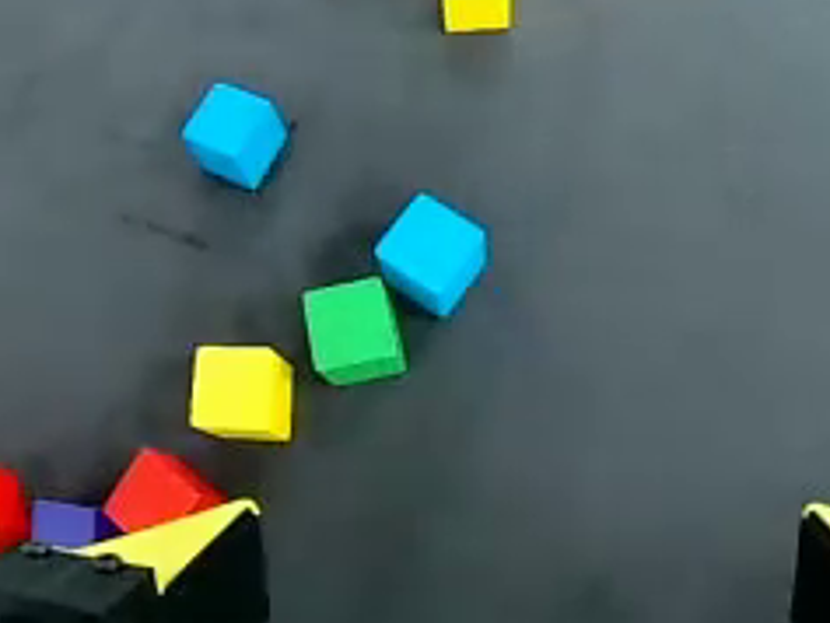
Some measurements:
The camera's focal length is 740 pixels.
> I want to know how far the green cube located at (348,316) is from the camera. Answer in metres. Leave out the unit.
0.257
> To grasp the green cube located at (348,316), what opening width is needed, in metres? Leave out the unit.
0.033
> What's the distance to the yellow cube located at (239,386) from the camera position, in metres? Leave out the unit.
0.245
